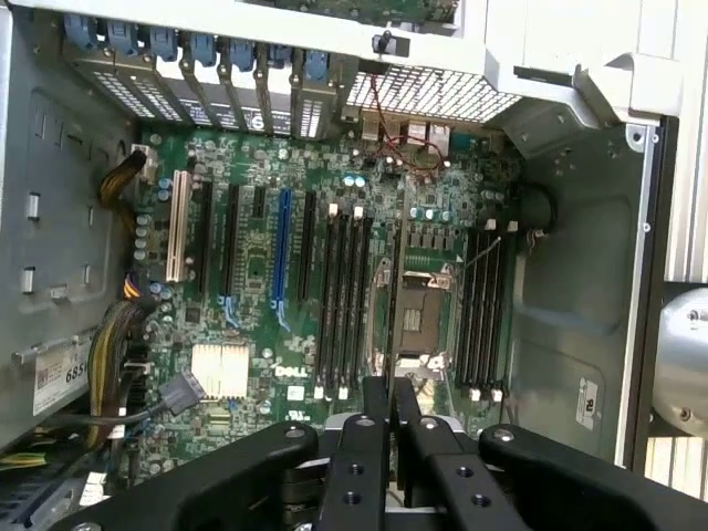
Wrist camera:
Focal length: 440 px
<question>What's nearer the camera in this picture, the spot at pixel (52, 115) or the processor socket located at (420, 321)?</question>
<answer>The spot at pixel (52, 115).</answer>
<question>Tell me if the spot at pixel (80, 85) is farther away than the spot at pixel (675, 231). Write 1 for yes and 0 for no.</question>
<answer>0</answer>
<question>Distance of the processor socket located at (420, 321) relative to the spot at pixel (231, 116)? [cm]</question>
<answer>22.5 cm.</answer>
<question>What distance is the spot at pixel (231, 116) from the camera at? [cm]</question>
<answer>31.9 cm.</answer>
